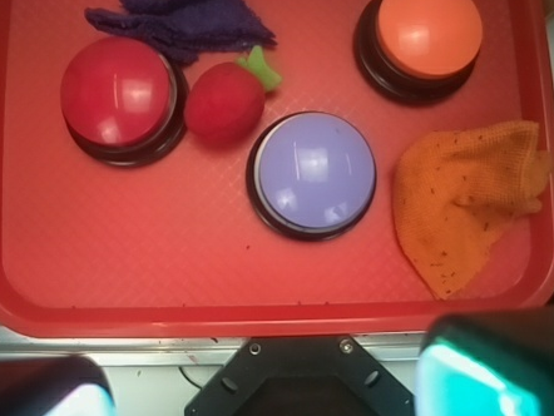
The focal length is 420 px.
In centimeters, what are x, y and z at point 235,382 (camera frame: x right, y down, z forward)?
(-2.7, 11.1, 25.5)

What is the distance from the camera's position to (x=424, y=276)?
28.2 centimetres

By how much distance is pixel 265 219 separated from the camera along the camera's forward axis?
0.282m

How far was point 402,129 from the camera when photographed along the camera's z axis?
297 mm

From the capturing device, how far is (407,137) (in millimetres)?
297

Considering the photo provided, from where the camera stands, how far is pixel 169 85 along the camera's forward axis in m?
0.274

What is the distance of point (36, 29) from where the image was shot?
0.300 m

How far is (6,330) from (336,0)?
34.1 centimetres

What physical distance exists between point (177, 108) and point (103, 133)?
0.051 m

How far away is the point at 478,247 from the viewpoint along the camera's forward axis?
279mm

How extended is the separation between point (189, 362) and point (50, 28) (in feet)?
0.871

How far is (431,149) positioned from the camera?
0.864 feet

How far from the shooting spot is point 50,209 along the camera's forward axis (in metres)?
0.285

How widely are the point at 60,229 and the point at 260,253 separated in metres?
0.141

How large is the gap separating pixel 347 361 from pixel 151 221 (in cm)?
16.3

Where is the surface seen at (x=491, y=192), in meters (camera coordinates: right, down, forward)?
(0.136, -0.010, 0.261)

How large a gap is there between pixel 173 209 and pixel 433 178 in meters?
0.174

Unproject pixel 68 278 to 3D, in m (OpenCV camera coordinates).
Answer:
(-0.146, 0.049, 0.281)
